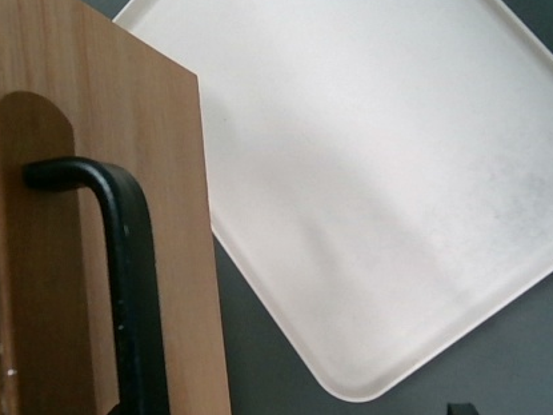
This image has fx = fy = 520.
[request] Where in the image do you see the handle, and how far from the camera (in cm)?
[reply] (136,358), 12 centimeters
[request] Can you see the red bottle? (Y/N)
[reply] N
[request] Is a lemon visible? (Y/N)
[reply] N
